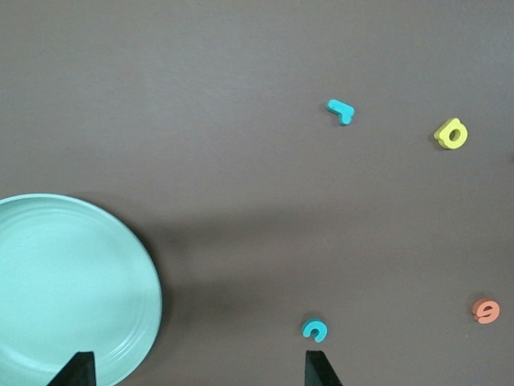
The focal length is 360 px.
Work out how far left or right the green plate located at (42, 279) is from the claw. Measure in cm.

left: 16.0

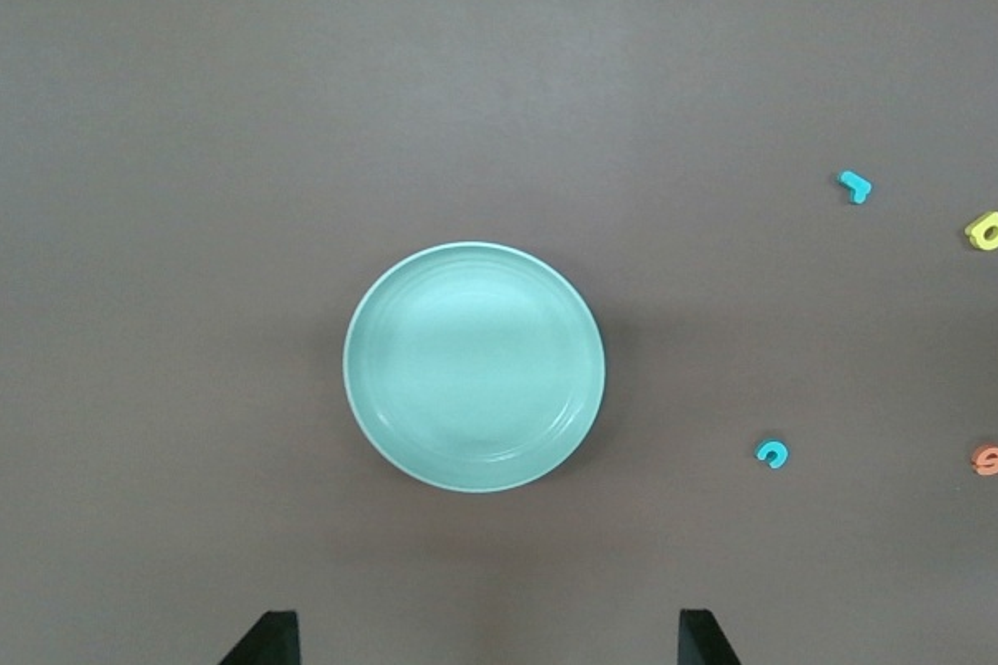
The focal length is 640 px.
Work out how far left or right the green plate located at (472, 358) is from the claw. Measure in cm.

left: 3.6

